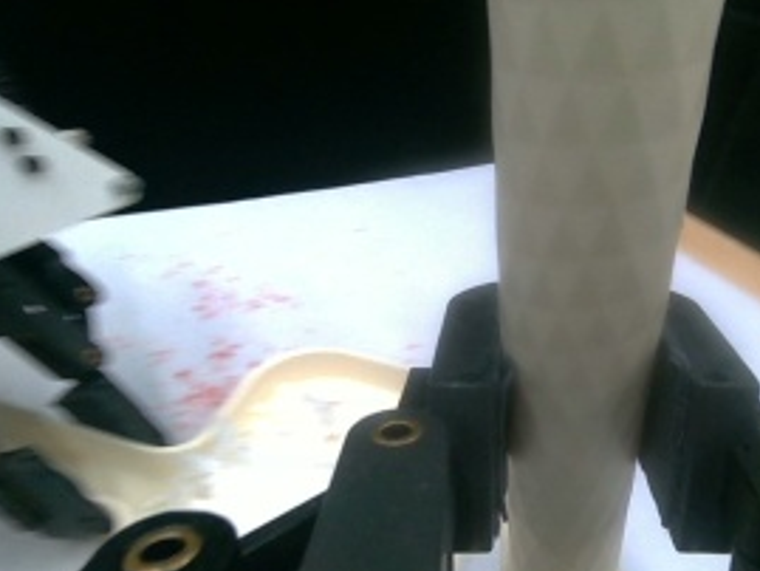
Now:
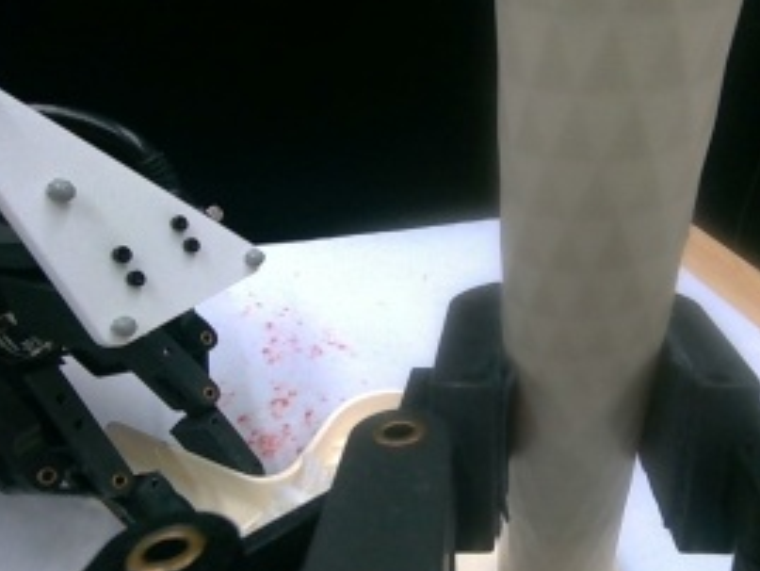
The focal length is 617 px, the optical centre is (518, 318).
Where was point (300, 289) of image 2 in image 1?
[233, 247]
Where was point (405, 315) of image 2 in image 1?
[348, 265]
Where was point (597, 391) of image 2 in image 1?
moved
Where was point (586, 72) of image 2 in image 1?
moved
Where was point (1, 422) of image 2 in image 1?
out of view
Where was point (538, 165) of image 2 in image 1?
moved
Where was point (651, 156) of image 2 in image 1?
moved
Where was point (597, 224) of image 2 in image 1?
moved
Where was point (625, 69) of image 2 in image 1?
moved
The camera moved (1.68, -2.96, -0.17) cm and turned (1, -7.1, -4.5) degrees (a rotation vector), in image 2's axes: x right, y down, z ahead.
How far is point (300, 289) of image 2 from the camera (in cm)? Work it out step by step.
In image 1: (233, 247)
Lens distortion: small
Corrected for the turn = (233, 247) rotated by (-1, 7.1, 4.5) degrees = (327, 243)
Parallax in y = 243 - 289 = -46 px
Pixels from centre = 243 - 318 = -75 px
Depth = (focal length * move down - pixels from centre * move ahead) / parallax = (617 * (-2.96) - (-75) * (-0.17)) / (-46) = (-1826.32 - 12.75) / (-46) = -1839.07 / (-46) = 40.0 cm
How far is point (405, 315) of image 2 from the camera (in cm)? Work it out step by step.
In image 1: (348, 265)
Lens distortion: small
Corrected for the turn = (348, 265) rotated by (-1, 7.1, 4.5) degrees = (432, 267)
Parallax in y = 267 - 315 = -48 px
Pixels from centre = 267 - 318 = -51 px
Depth = (focal length * move down - pixels from centre * move ahead) / parallax = (617 * (-2.96) - (-51) * (-0.17)) / (-48) = (-1826.32 - 8.67) / (-48) = -1834.99 / (-48) = 38.2 cm
